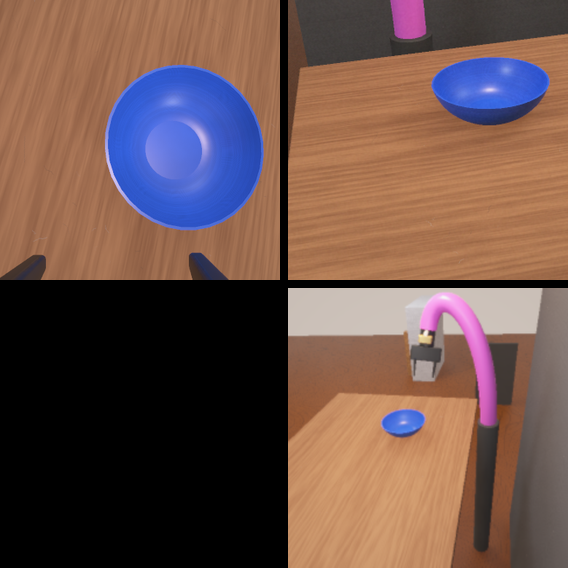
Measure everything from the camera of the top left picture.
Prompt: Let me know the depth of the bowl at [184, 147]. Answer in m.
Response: Approximately 0.369 m.

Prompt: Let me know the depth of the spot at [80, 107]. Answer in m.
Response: Approximately 0.355 m.

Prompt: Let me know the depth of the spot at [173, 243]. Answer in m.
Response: Approximately 0.351 m.

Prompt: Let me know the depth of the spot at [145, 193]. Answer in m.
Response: Approximately 0.334 m.

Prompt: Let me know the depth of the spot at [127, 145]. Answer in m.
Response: Approximately 0.344 m.

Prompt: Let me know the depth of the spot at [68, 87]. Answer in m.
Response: Approximately 0.357 m.

